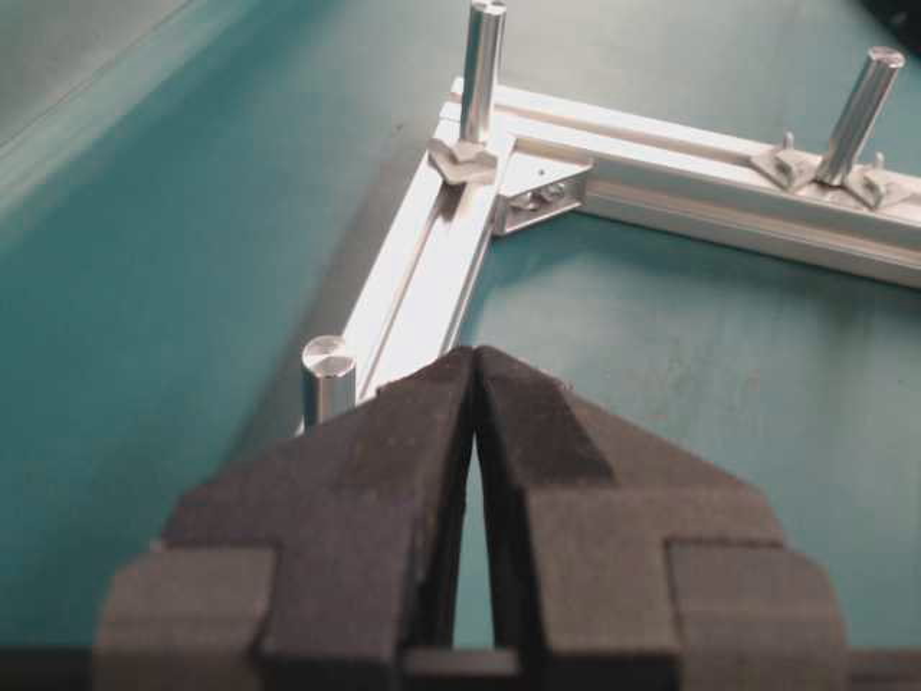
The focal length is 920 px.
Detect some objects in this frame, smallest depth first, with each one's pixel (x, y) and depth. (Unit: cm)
silver metal rod: [484, 49]; 32.6 cm
silver metal rod: [855, 124]; 33.1 cm
metal corner bracket: [502, 161]; 34.8 cm
small metal clamp: [790, 169]; 34.9 cm
small metal clamp: [872, 184]; 35.1 cm

